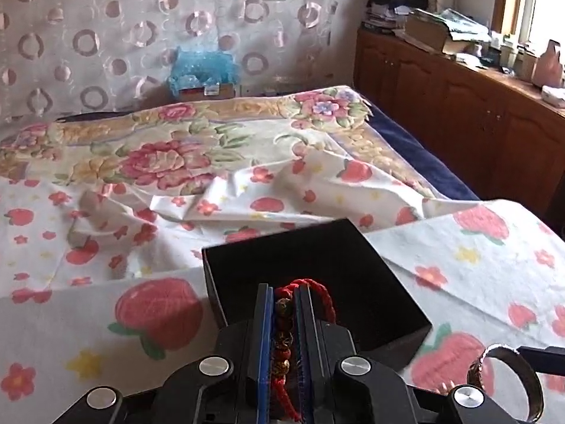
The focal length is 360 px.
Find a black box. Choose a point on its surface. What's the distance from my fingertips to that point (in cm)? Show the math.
Where the fingertips would meet: at (283, 300), depth ~ 13.1 cm
Black box: at (387, 324), depth ~ 25.6 cm
Forward = object depth - fingertip depth = 25.6 - 13.1 = 12.5 cm
Right of the fingertips ~ 7.8 cm
Down from the fingertips ~ 5.5 cm
Total distance = sqrt(forward**2 + right**2 + down**2) = sqrt(12.5**2 + 7.8**2 + 5.5**2) = 15.7 cm
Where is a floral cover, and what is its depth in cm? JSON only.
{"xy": [114, 185], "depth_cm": 86.3}
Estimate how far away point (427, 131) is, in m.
1.726
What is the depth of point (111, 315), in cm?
27.4
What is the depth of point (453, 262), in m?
0.348
